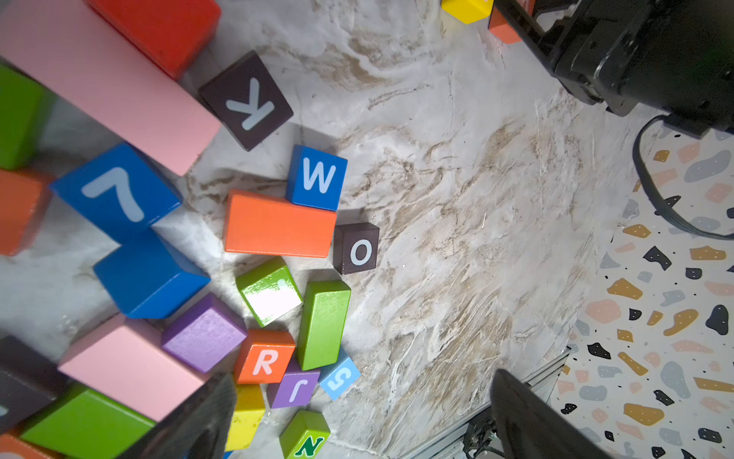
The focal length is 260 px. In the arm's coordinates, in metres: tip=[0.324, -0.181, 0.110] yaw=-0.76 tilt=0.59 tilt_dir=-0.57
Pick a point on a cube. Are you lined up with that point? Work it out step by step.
Cube: at (207, 332)
Going straight down, the gripper lands at: (290, 285)
Gap right in the image ≈ -0.047 m
Gap up in the image ≈ -0.013 m
Image right, in the arm's axes = (cos(yaw), sin(yaw)) = (cos(-0.76), sin(-0.76)) = (0.725, -0.689)
Image up, in the arm's axes = (-sin(yaw), cos(yaw)) = (0.689, 0.725)
Move = gap right × image right + gap up × image up = -0.047 × (0.725, -0.689) + (-0.013) × (0.689, 0.725) = (-0.043, 0.023) m
New position = tip + move = (0.324, -0.181) + (-0.043, 0.023) = (0.281, -0.158) m
Length of the move = √((-0.043)² + 0.023²) = 0.049 m
Lined up (within 0.02 m)? 0.049 ≥ 0.02, so no
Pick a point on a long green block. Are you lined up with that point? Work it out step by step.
Long green block: at (327, 295)
Going straight down, the gripper lands at: (290, 285)
Gap right in the image ≈ 0.024 m
Gap up in the image ≈ -0.016 m
Image right, in the arm's axes = (cos(yaw), sin(yaw)) = (cos(-0.76), sin(-0.76)) = (0.725, -0.689)
Image up, in the arm's axes = (-sin(yaw), cos(yaw)) = (0.689, 0.725)
Move = gap right × image right + gap up × image up = 0.024 × (0.725, -0.689) + (-0.016) × (0.689, 0.725) = (0.006, -0.028) m
New position = tip + move = (0.324, -0.181) + (0.006, -0.028) = (0.330, -0.209) m
Length of the move = √(0.006² + (-0.028)²) = 0.029 m
Lined up (within 0.02 m)? 0.029 ≥ 0.02, so no
